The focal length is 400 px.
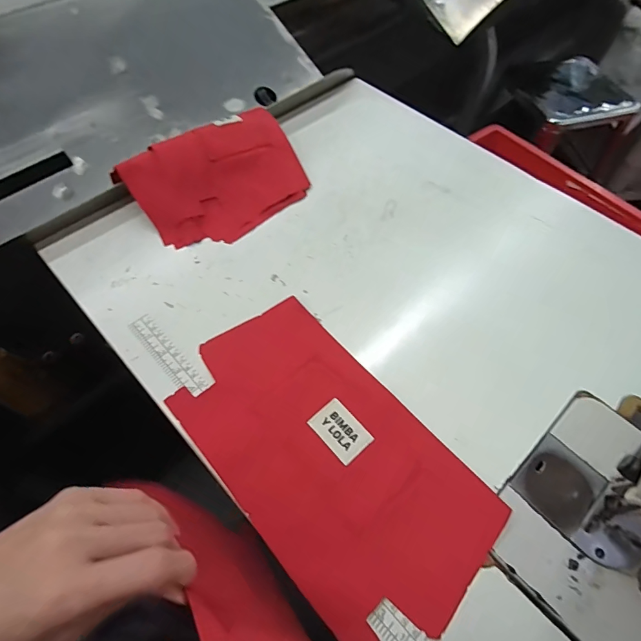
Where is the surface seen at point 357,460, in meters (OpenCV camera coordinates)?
(0.030, 0.116, 0.329)

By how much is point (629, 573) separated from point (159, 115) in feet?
2.51

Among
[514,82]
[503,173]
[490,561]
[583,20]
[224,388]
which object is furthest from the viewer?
[583,20]

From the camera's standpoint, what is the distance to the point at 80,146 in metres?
0.56

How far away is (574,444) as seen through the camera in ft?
1.15

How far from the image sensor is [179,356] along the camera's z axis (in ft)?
1.24

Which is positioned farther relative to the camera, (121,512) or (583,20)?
(583,20)

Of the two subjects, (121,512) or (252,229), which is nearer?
(121,512)

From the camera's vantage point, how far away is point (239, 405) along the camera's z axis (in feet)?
1.15

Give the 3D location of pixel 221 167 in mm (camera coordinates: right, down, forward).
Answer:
(-119, -180, 479)

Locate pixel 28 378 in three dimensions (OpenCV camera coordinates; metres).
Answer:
(-0.558, 0.112, 0.744)

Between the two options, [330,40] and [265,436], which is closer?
[265,436]

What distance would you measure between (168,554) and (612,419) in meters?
0.37

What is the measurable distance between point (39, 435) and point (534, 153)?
1.31 m

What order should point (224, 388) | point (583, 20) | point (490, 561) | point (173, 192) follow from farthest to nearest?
point (583, 20) → point (173, 192) → point (224, 388) → point (490, 561)

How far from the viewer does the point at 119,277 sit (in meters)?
0.42

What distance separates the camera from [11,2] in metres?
0.63

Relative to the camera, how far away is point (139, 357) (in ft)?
1.23

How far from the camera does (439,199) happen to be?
514 millimetres

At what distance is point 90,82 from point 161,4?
0.607 feet

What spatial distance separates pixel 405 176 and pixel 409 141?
7.2 cm

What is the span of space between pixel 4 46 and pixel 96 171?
240 millimetres

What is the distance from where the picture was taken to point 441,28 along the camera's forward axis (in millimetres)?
931
